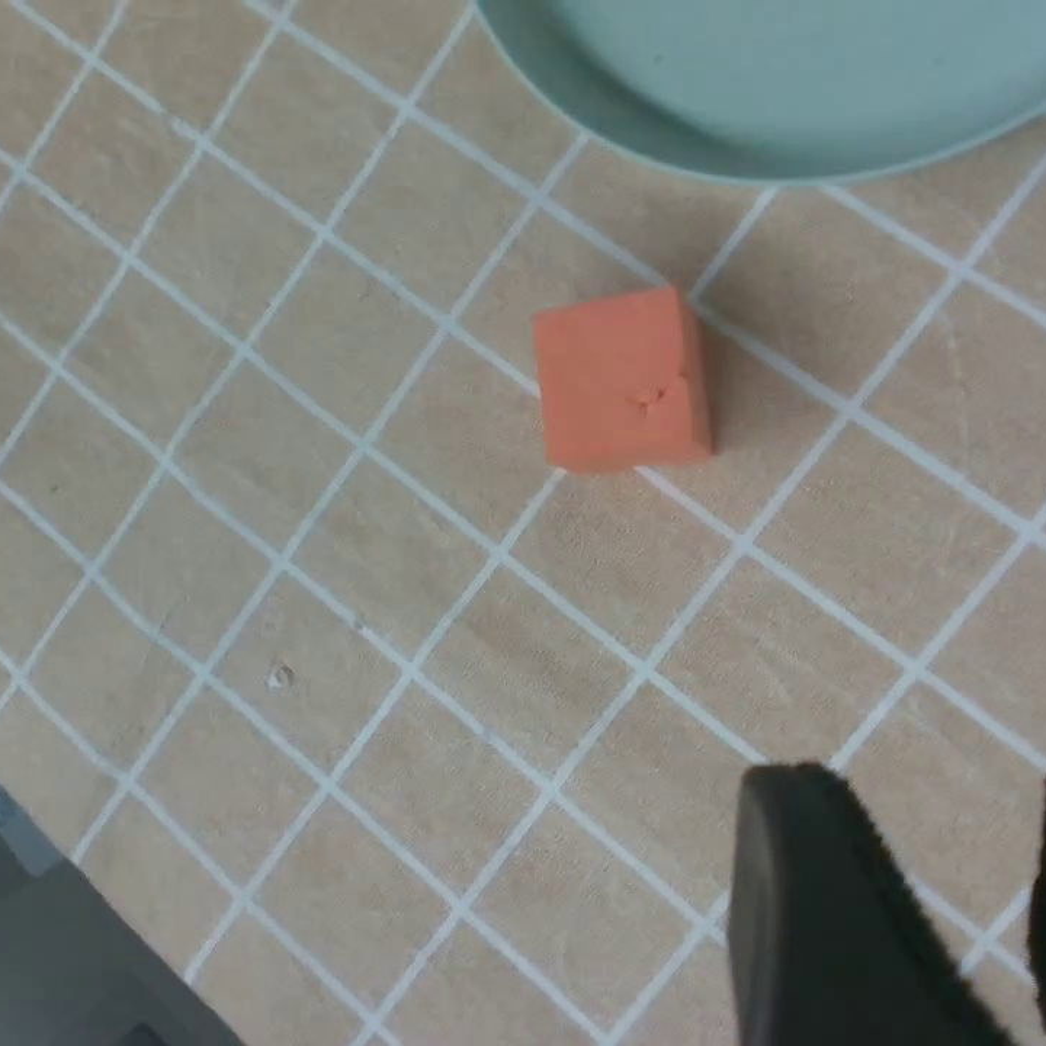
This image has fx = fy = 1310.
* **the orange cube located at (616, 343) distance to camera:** 30 cm
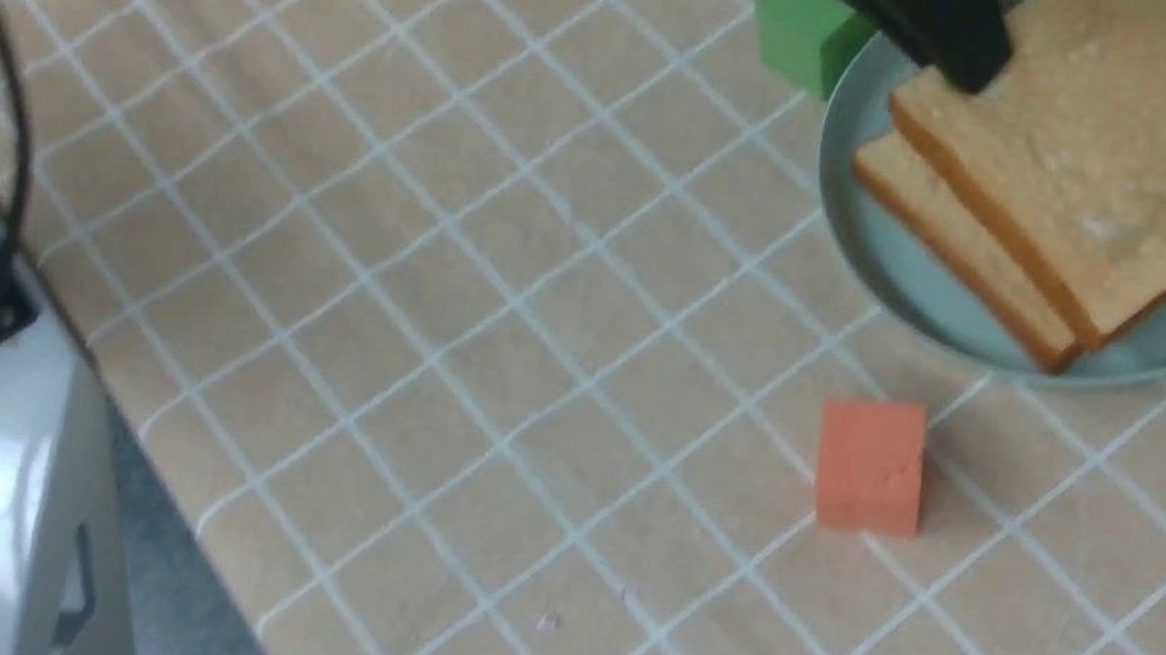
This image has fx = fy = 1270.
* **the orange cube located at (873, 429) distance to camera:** 42 cm
